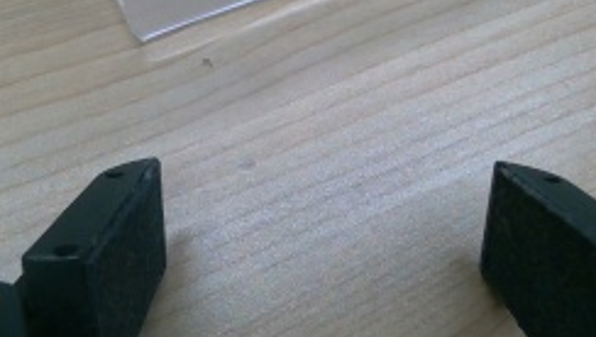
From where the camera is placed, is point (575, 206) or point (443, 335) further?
point (443, 335)

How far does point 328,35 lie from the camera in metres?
0.138

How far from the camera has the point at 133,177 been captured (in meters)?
0.082

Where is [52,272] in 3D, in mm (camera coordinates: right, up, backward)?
(-29, -12, -61)

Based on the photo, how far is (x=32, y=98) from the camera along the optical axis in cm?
12.5

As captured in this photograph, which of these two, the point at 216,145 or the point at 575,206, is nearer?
the point at 575,206

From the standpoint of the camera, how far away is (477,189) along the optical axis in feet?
0.385

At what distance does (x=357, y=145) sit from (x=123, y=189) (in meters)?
0.060

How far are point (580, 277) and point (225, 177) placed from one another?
7.1cm

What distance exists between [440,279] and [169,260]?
0.055m

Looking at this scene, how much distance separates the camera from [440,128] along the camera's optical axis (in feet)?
0.410

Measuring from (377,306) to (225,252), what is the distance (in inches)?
1.26

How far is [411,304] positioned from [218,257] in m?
0.039

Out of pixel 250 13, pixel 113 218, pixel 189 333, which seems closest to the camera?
pixel 113 218

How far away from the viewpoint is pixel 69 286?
0.062m

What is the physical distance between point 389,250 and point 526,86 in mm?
57

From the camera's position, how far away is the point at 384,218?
4.44 inches

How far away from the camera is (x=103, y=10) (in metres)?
0.139

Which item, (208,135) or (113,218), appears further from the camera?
(208,135)

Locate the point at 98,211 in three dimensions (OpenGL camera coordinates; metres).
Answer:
(-0.028, -0.006, -0.072)

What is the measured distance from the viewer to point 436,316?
10.3 cm

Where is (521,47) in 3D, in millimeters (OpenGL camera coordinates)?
(57, 31, -138)

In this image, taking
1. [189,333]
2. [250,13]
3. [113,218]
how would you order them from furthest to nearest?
1. [250,13]
2. [189,333]
3. [113,218]
